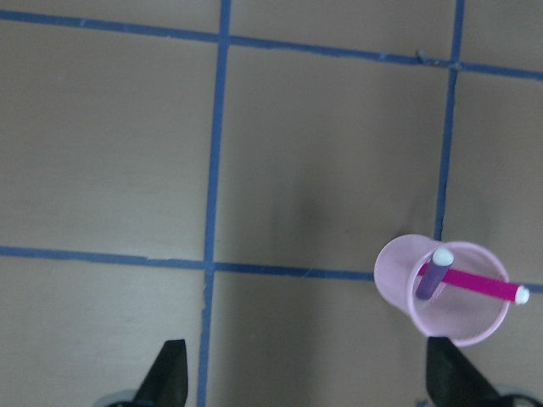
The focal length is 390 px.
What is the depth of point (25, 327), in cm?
40.3
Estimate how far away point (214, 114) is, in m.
0.407
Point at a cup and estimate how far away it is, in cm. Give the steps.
Pixel: (459, 314)
Opposite edges: (375, 265), (507, 308)
Apparent size = √((507 - 375)² + (308 - 265)²) = 139 px
Actual size ≈ 12.4 cm
Distance from the camera = focal length × actual size / apparent size = 390 × 12.4 / 139 = 34.8 cm
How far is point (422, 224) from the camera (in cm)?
42.7
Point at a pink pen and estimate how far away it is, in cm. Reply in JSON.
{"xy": [507, 292], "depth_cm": 30.5}
